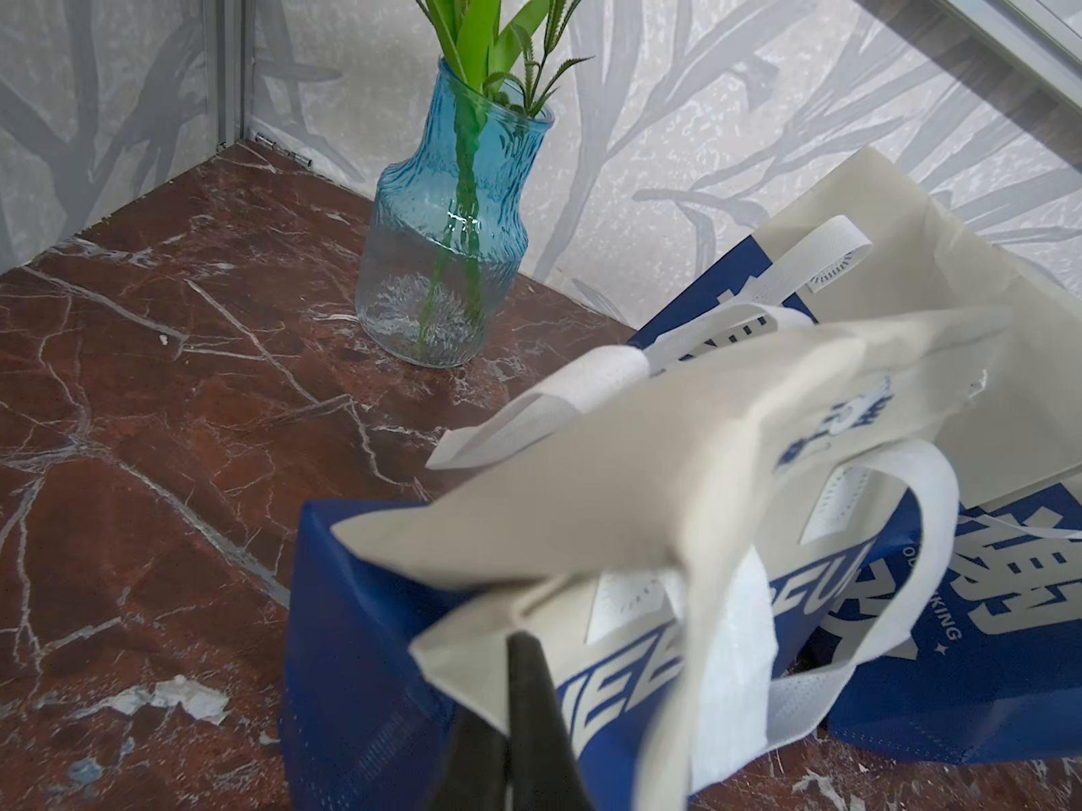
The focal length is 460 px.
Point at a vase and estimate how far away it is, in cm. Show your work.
Pixel: (448, 234)
Opposite edges: (389, 352), (504, 106)
Apparent size = √((504 - 389)² + (352 - 106)²) = 272 px
Physical size ≈ 19.0 cm
Distance from the camera = focal length × physical size / apparent size = 460 × 19.0 / 272 = 32.1 cm
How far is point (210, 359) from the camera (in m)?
0.314
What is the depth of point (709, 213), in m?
0.540
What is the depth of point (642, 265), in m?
0.589
